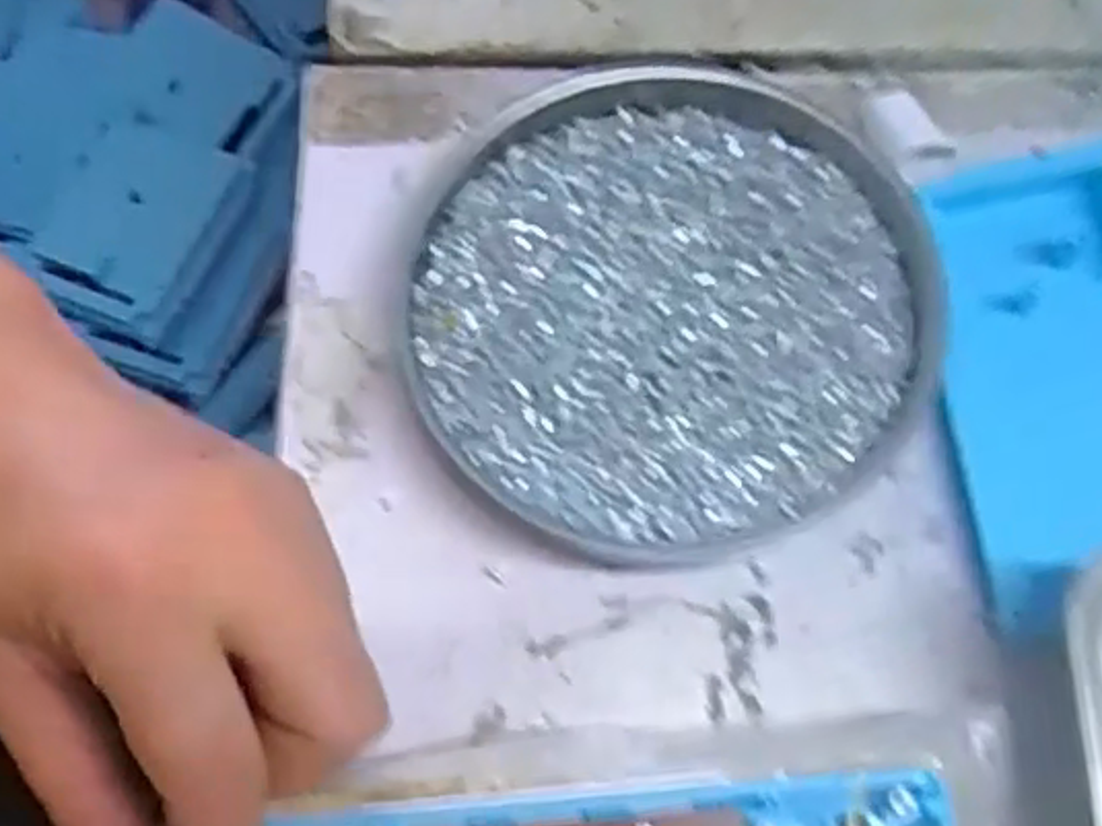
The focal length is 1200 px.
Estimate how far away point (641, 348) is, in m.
0.312
